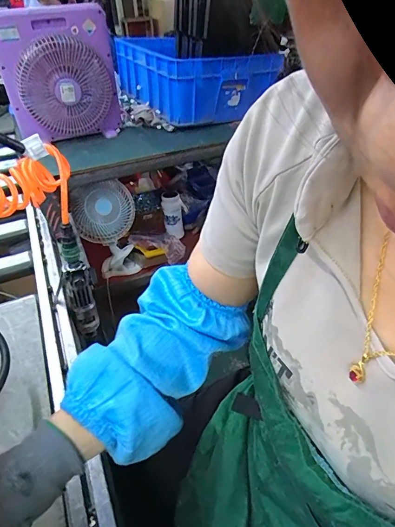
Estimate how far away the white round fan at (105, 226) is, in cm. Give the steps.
Edge pixels: (98, 182), (114, 277)
Real size ≈ 31.8 cm
Size in pixels = sqrt((114 - 98)^2 + (277 - 182)^2) = 96 px
Focal length ≈ 360 px
Distance = focal length * real size / size in pixels = 360 * 31.8 / 96 = 119.2 cm
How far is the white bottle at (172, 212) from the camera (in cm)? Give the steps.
Edge pixels: (173, 191), (177, 239)
Real size ≈ 18.4 cm
Size in pixels = sqrt((177 - 173)^2 + (239 - 191)^2) = 48 px
Distance = focal length * real size / size in pixels = 360 * 18.4 / 48 = 138.0 cm
